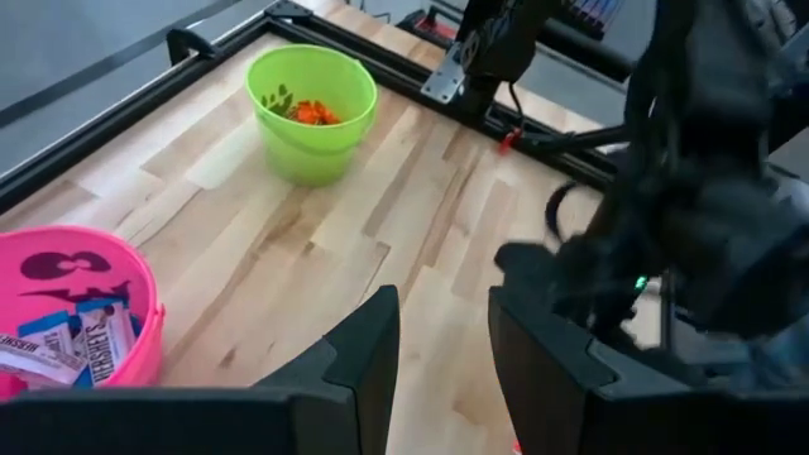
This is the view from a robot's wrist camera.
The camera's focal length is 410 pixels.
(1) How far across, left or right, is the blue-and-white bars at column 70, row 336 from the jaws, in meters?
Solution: 0.292 m to the left to line up with the blue-and-white bars at column 70, row 336.
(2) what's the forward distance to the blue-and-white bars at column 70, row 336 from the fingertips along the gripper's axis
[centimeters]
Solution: It's 18.9 cm.
